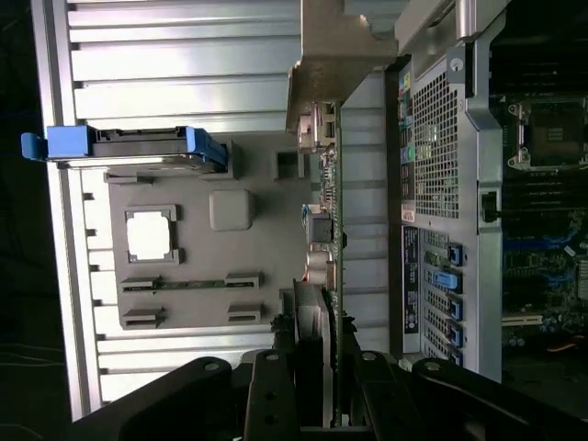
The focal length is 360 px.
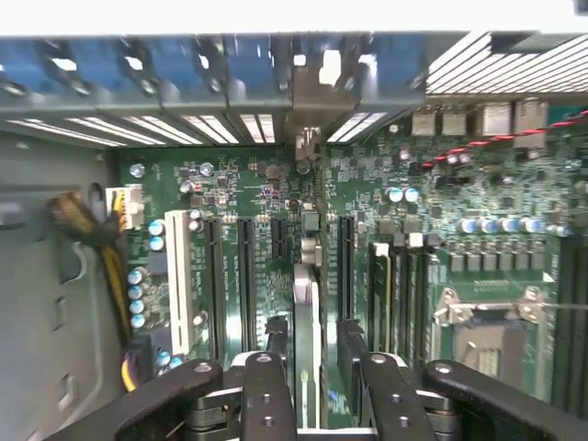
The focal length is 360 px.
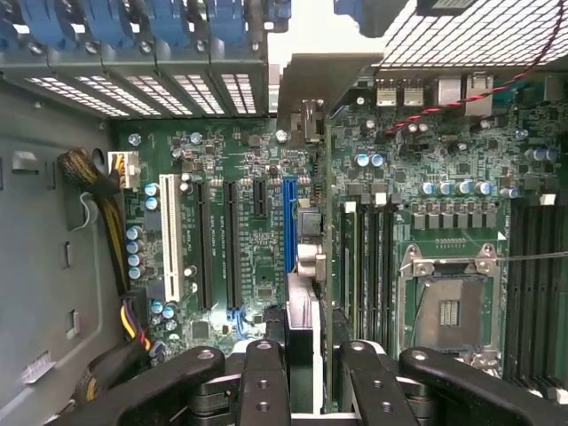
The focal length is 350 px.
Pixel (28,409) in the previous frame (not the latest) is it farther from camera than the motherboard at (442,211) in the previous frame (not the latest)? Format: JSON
{"answer": false}
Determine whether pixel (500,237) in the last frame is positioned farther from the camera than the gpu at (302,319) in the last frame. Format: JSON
{"answer": true}
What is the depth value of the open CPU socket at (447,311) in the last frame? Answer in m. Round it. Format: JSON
{"answer_m": 0.26}
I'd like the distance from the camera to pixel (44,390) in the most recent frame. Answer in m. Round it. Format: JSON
{"answer_m": 0.17}
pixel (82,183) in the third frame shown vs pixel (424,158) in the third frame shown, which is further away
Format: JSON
{"answer": "pixel (424,158) in the third frame shown"}
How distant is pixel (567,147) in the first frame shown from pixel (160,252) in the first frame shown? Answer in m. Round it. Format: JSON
{"answer_m": 0.45}
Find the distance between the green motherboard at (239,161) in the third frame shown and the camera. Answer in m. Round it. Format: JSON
{"answer_m": 0.24}
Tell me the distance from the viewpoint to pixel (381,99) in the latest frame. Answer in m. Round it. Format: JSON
{"answer_m": 0.22}
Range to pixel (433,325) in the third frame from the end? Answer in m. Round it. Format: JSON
{"answer_m": 0.36}
